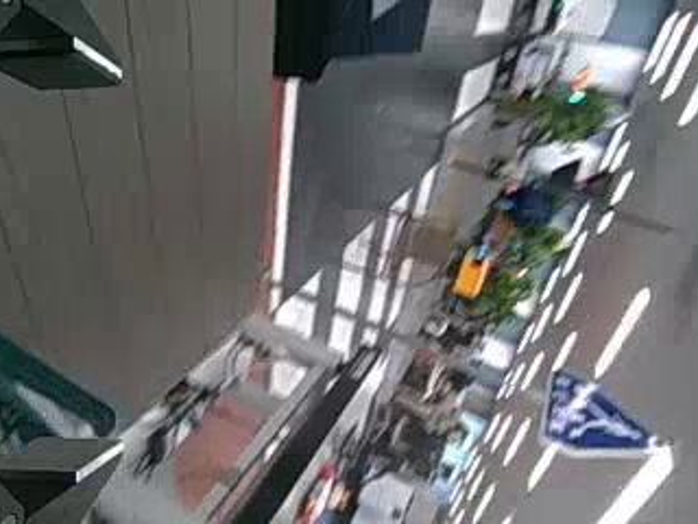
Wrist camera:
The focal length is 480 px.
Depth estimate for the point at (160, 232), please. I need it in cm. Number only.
62
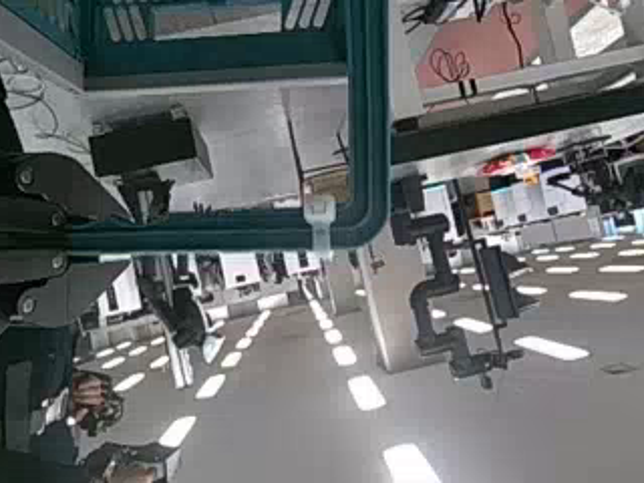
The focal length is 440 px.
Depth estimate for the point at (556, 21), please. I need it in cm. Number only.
196
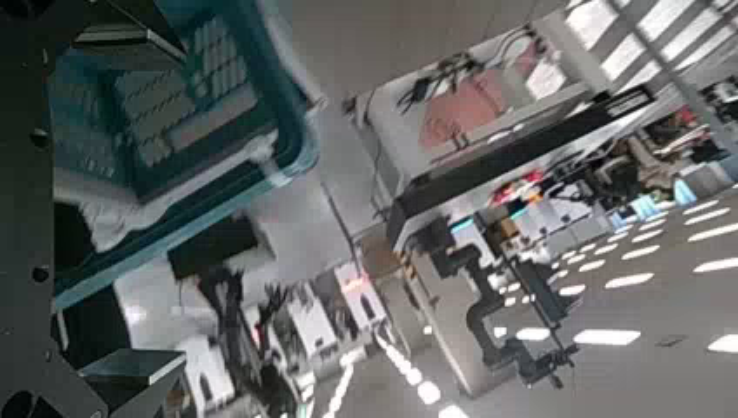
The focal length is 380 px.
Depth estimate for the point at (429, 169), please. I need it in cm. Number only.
150
